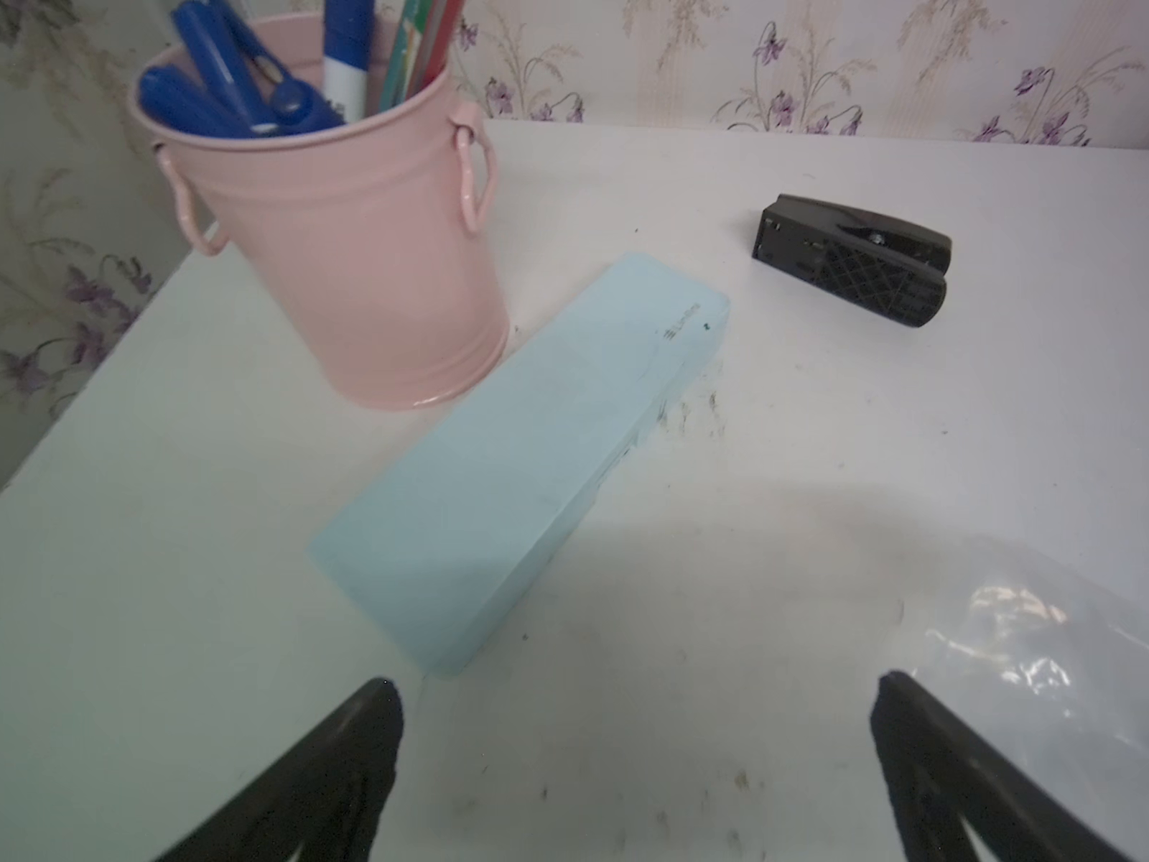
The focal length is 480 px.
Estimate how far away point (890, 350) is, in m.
0.26
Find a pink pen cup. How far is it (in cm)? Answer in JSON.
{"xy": [353, 210], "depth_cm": 15.0}
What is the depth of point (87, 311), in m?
0.28
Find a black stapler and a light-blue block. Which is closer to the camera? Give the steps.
Black stapler: pixel (870, 258), depth ≈ 25.6 cm
Light-blue block: pixel (444, 540), depth ≈ 17.2 cm
Comparison: 17.2 < 25.6
Closer: light-blue block
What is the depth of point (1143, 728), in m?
0.17
